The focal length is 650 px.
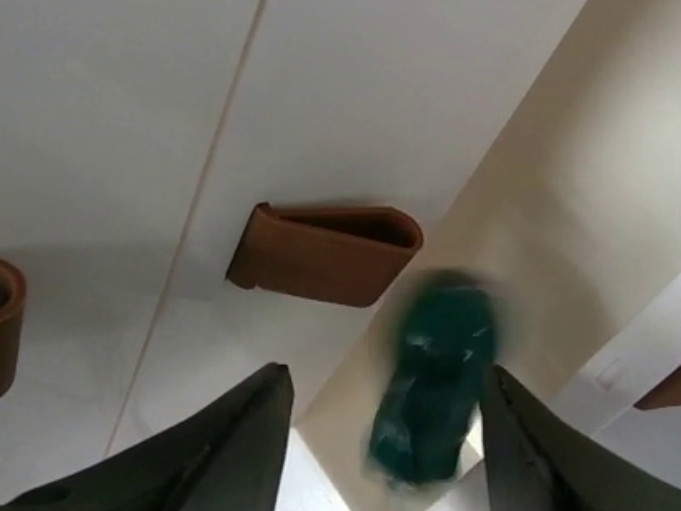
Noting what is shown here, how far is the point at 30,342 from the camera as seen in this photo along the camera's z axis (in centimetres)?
11.7

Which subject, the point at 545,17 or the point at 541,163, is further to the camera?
the point at 541,163

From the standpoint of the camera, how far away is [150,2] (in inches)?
3.30

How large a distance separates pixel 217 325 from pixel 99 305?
3.1 centimetres

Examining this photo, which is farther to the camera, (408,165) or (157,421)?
(157,421)

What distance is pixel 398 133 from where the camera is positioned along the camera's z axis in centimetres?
12.8

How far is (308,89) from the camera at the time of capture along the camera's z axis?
0.107 metres

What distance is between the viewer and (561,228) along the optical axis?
8.68 inches

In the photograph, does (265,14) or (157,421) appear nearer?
(265,14)

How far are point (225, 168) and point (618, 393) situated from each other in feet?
0.315

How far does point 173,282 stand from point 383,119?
0.049 metres

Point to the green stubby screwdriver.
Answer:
(427, 378)

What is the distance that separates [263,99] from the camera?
0.104 metres

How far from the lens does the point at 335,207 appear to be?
133mm

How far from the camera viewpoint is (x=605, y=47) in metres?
0.197

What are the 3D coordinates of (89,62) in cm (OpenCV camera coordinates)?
(-3.0, -2.3, 8.5)

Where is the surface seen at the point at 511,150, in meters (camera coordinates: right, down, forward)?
(0.061, -0.037, 0.229)

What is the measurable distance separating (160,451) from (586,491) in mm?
59
